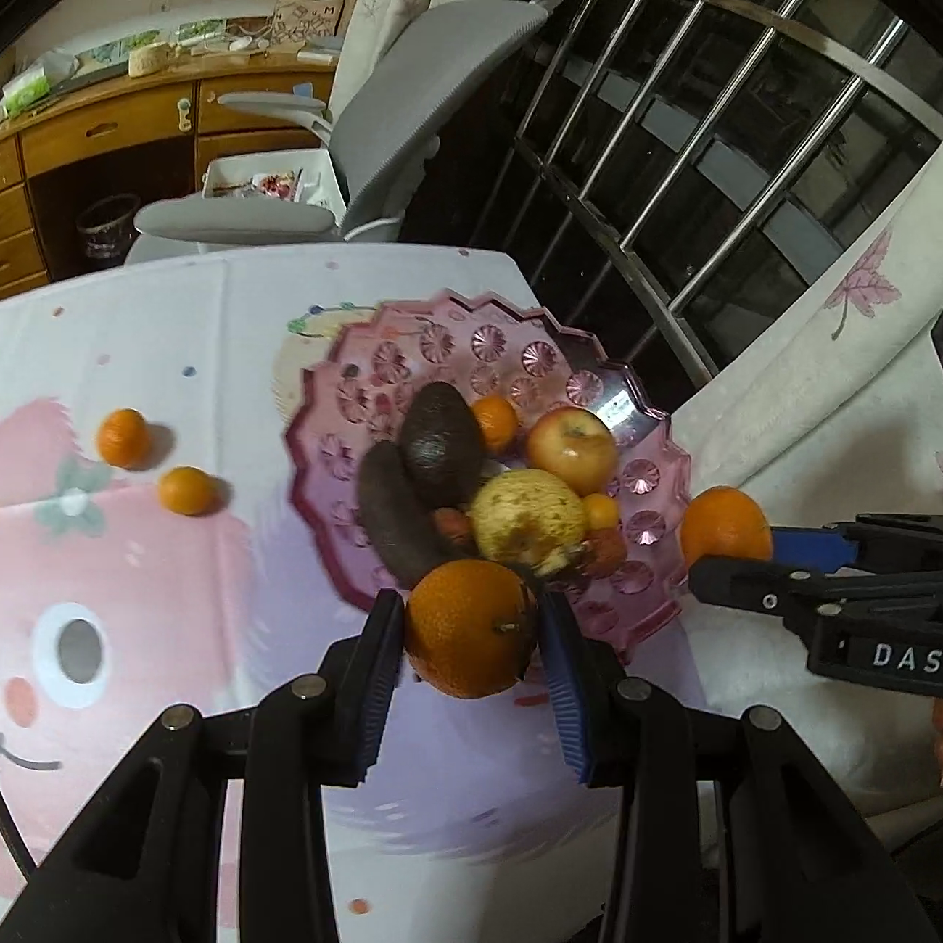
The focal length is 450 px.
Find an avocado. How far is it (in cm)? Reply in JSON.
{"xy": [440, 440], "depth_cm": 26.7}
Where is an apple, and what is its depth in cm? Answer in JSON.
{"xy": [569, 443], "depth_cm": 28.8}
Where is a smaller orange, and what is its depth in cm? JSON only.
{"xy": [497, 417], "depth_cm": 30.2}
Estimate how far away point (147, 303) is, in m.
0.305
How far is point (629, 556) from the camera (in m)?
0.298
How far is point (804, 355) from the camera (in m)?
0.190
